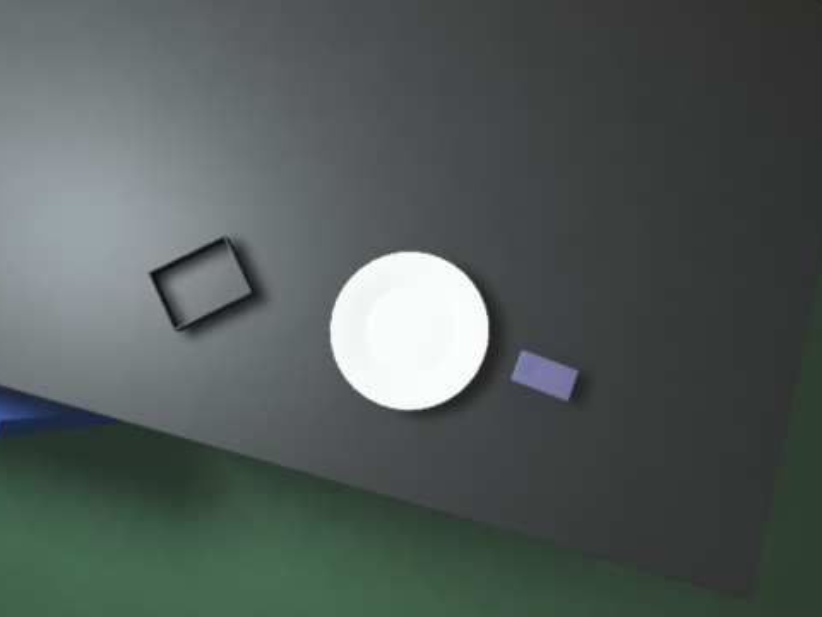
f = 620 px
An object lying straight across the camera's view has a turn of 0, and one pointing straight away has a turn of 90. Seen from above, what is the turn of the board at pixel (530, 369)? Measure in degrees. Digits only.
21
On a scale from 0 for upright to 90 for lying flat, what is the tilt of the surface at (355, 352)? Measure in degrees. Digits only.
69
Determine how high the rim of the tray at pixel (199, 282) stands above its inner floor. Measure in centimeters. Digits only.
2.7
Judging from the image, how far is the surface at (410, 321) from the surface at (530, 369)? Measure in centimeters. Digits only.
21.5
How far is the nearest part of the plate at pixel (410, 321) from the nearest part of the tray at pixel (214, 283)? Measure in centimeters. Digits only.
13.8
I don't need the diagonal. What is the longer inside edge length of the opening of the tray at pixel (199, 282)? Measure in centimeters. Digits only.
13.6
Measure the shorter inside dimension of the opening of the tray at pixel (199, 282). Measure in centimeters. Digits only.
10.5
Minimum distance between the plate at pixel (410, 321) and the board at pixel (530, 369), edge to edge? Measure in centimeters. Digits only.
5.7
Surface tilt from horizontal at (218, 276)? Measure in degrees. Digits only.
0
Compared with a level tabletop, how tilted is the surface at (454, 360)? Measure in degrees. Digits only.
19
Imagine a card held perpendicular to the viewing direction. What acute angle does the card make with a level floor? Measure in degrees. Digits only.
7
